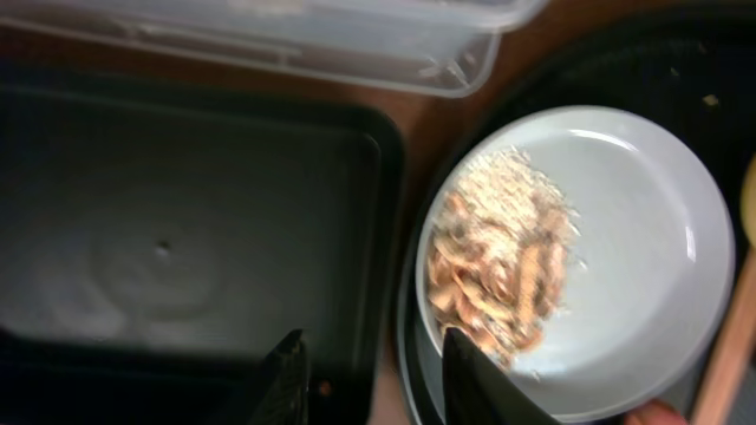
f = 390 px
fingertip distance (the plate near (638, 237)) = 0.219 m
the shallow black tray near (178, 237) separation from fingertips = 0.180 m
